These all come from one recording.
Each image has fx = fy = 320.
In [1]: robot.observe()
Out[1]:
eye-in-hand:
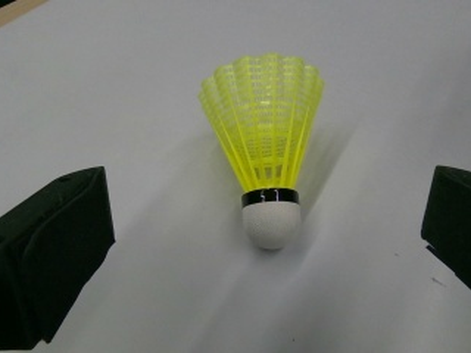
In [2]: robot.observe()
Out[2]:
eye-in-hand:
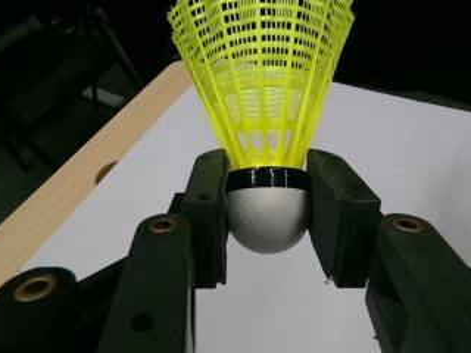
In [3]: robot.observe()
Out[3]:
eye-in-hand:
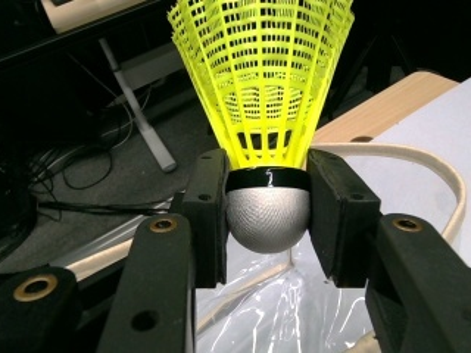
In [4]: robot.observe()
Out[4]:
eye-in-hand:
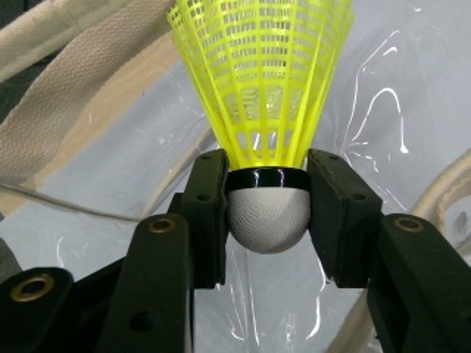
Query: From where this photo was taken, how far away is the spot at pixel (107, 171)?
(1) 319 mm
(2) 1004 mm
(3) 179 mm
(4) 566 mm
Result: 1
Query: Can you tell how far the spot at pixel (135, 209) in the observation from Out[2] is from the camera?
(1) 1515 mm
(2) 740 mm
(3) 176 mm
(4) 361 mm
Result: 4
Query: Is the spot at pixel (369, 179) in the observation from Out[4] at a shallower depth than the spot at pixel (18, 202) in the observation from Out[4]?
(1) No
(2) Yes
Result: 2
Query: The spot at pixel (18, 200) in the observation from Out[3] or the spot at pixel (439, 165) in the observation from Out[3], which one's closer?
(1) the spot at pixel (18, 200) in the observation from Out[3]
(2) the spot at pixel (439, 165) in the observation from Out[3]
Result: 2
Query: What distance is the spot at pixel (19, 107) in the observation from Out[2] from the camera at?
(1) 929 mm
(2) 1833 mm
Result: 1
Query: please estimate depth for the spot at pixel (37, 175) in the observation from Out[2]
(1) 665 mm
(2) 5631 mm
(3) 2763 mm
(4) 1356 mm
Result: 4
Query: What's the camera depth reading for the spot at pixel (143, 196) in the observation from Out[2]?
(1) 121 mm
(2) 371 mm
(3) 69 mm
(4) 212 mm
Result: 2
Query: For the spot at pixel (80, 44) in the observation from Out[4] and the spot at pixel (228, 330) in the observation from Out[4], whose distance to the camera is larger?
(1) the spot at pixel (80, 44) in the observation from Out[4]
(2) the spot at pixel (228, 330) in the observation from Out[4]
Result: 2
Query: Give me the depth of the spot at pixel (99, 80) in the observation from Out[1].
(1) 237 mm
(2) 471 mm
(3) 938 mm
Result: 1
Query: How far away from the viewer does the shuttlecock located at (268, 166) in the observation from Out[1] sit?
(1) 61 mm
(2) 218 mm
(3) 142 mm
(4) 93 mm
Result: 3
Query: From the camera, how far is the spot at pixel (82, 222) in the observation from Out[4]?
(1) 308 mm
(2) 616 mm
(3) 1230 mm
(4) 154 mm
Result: 1
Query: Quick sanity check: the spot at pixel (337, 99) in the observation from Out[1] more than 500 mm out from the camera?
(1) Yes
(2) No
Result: 2
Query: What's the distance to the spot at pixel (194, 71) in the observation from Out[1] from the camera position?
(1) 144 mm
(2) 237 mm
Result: 2
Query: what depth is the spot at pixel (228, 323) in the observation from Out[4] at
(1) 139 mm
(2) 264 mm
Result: 2
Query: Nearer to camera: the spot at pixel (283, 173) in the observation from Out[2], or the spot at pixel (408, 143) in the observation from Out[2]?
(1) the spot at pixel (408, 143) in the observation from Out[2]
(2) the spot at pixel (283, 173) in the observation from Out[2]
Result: 2
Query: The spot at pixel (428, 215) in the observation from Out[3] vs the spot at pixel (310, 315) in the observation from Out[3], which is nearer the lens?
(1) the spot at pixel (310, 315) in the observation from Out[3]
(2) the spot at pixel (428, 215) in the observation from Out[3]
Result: 1
